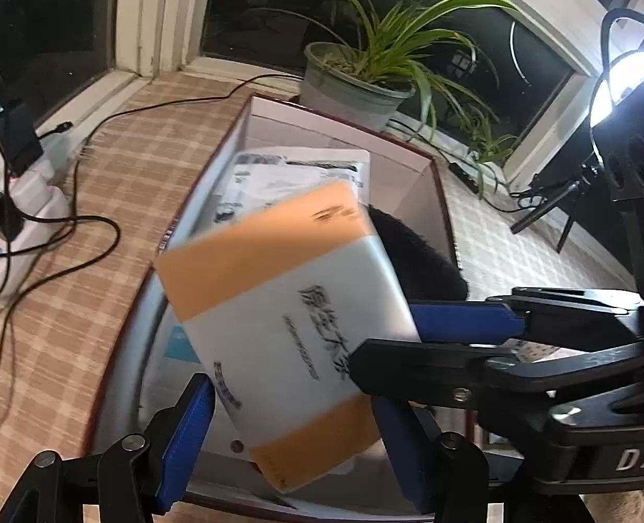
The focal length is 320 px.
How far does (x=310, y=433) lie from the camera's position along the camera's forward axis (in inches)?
4.34

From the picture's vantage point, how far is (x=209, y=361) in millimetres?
103

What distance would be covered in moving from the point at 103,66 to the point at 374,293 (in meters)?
0.54

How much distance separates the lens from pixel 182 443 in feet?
0.23

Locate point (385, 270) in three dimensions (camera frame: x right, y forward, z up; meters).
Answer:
(0.025, 0.125, -0.003)

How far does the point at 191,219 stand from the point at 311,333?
12.4 centimetres

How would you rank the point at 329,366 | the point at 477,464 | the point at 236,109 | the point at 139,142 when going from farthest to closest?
the point at 236,109
the point at 139,142
the point at 329,366
the point at 477,464

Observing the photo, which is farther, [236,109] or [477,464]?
[236,109]

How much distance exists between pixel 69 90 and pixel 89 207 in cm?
22.5

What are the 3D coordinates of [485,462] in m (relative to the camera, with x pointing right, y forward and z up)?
(0.043, 0.063, -0.049)

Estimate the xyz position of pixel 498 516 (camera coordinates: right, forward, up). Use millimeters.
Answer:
(189, 210, -247)

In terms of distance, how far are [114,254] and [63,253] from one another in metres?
0.05

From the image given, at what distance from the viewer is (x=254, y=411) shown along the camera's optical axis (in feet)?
0.35

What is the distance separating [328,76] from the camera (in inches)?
13.61

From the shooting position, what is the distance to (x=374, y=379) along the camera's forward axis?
9.6 centimetres

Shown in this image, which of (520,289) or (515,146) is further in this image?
(515,146)

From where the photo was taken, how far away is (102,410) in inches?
3.94

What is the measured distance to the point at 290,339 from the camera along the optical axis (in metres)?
0.11

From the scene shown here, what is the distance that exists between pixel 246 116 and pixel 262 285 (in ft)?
0.71

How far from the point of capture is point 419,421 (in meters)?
0.09

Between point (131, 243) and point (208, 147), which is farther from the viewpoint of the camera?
point (208, 147)

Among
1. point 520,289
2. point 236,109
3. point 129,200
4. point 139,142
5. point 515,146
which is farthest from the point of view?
point 515,146

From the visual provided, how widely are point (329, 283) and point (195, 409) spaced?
6.5cm
